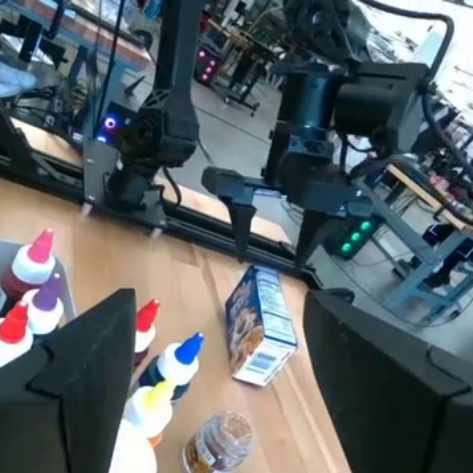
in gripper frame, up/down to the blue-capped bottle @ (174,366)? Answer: Down 13.8 cm
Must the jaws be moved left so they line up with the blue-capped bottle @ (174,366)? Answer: Yes
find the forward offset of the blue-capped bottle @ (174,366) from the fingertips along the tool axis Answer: ~15.6 cm
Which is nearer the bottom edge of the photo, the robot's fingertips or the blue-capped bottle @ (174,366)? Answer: The blue-capped bottle @ (174,366)
